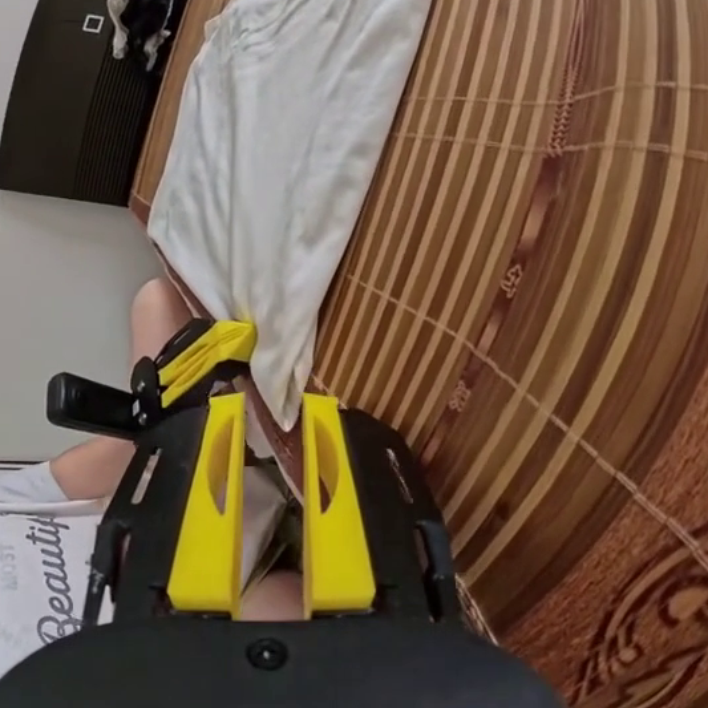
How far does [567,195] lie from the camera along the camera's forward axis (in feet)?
0.44

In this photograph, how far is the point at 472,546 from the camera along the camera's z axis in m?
0.14

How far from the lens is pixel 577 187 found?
13.0cm

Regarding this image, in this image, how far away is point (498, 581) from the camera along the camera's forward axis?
128mm

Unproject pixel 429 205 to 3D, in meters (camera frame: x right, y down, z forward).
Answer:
(0.045, -0.083, 0.203)

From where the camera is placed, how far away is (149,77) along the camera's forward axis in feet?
3.91

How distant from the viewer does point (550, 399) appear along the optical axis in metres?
0.13

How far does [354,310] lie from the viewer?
248mm

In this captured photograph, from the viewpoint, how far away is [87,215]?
57.67 inches

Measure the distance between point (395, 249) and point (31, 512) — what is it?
77.4cm

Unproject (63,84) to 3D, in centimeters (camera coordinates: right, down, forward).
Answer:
(-118.4, -121.1, 102.8)

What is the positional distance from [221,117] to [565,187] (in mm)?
508

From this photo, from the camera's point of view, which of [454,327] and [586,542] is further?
[454,327]

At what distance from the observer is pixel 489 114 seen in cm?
16.9

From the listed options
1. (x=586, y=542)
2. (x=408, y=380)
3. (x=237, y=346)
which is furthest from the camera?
(x=237, y=346)

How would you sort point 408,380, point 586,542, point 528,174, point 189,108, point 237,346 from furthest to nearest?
point 189,108
point 237,346
point 408,380
point 528,174
point 586,542

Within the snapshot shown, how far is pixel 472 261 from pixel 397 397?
0.283 feet

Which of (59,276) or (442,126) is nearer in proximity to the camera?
(442,126)

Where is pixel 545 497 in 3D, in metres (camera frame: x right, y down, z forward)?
(0.071, 0.050, 0.123)

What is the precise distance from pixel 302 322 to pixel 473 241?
129mm

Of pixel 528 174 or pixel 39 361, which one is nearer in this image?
pixel 528 174

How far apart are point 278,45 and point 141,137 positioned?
1.43m

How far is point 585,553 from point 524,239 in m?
0.13
